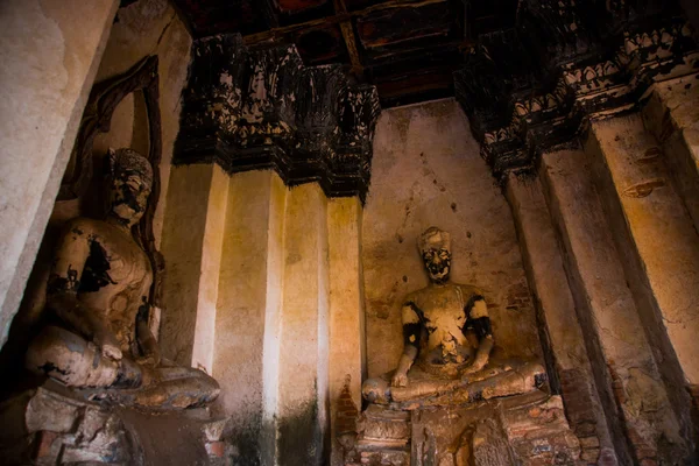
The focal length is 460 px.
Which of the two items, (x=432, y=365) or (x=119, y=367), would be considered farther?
(x=432, y=365)

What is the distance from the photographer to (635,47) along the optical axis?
3.60 meters

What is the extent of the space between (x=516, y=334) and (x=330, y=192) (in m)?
2.34

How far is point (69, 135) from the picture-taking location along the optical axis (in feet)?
6.65

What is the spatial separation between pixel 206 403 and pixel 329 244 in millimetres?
2011

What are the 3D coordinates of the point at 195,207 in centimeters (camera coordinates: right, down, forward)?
(-134, -22, 402)

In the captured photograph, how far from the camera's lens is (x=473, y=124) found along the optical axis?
521cm

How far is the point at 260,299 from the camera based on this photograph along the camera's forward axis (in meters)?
3.81

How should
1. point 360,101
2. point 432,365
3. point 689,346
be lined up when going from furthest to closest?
point 360,101 > point 432,365 > point 689,346

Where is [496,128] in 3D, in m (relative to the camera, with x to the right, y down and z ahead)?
(1.55, -1.10, 4.87)

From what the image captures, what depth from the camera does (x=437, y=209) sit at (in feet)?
17.2

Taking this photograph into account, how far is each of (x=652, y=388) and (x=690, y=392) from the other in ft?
1.20

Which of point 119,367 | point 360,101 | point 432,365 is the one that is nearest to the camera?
point 119,367

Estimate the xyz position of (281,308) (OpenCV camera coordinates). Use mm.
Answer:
(-605, 667, 4102)

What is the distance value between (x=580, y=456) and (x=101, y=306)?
137 inches

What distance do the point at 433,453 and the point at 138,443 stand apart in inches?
76.4

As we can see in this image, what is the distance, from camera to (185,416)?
9.85ft

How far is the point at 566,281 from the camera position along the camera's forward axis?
4.11m

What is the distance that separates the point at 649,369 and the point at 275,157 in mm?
3512

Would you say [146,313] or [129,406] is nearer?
[129,406]

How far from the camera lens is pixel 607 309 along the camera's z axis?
3545mm

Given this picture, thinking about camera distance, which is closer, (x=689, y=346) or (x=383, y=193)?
(x=689, y=346)

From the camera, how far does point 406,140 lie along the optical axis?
18.8ft
